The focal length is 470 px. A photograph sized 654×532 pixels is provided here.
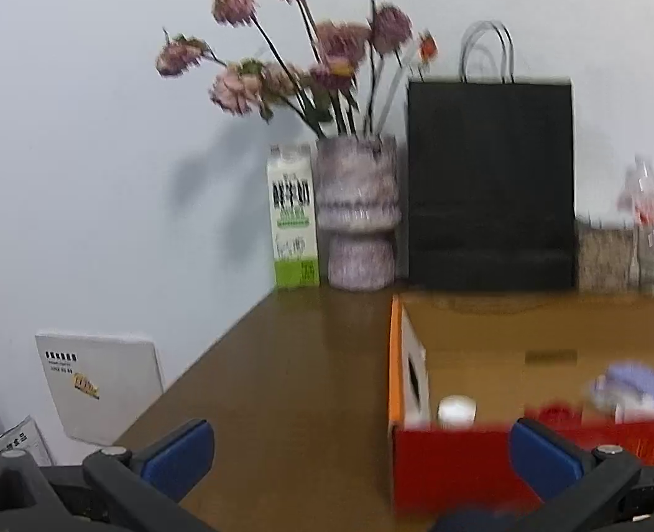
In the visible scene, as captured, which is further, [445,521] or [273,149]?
[273,149]

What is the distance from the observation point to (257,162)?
0.861 metres

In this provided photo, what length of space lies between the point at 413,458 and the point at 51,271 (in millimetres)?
1121

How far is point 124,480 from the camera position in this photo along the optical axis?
0.079m

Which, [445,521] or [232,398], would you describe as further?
[232,398]

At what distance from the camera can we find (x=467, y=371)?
44.2 cm

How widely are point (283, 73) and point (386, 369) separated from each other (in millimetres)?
484

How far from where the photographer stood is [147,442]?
36.1cm

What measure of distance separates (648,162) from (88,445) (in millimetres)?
1551

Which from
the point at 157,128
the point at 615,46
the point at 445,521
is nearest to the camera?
the point at 445,521

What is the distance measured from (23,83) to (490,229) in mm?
1159

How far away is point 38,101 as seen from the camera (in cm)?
95.0

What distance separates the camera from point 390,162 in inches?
27.76

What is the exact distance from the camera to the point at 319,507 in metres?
0.278

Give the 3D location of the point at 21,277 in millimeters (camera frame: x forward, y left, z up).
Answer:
(1089, 851, -11)

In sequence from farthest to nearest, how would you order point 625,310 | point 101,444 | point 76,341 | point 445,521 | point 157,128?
1. point 101,444
2. point 76,341
3. point 157,128
4. point 625,310
5. point 445,521

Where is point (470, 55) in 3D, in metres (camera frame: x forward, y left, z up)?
(0.722, -0.241, 0.371)

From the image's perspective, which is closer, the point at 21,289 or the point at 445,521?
the point at 445,521

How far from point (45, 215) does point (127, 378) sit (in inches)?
18.19

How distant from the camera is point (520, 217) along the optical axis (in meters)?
0.660

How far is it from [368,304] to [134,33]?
2.498ft

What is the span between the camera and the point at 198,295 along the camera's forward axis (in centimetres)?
95.9

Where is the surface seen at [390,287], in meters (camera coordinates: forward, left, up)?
(0.751, -0.102, -0.034)
